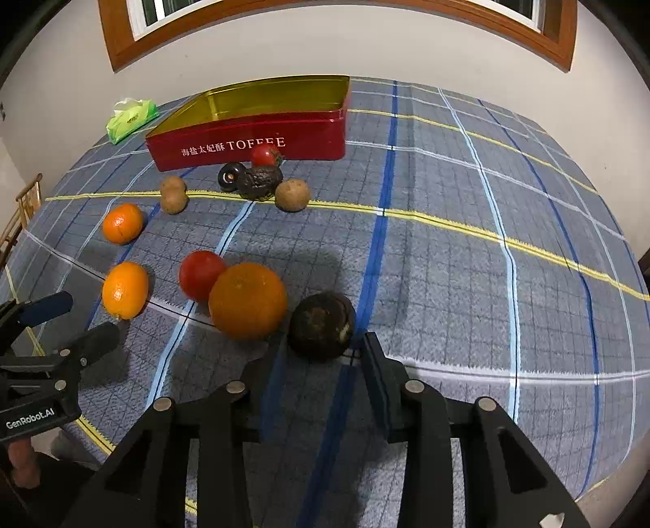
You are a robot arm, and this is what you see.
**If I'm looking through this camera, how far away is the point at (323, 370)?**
Roughly 124 millimetres.

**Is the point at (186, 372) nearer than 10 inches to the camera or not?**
Yes.

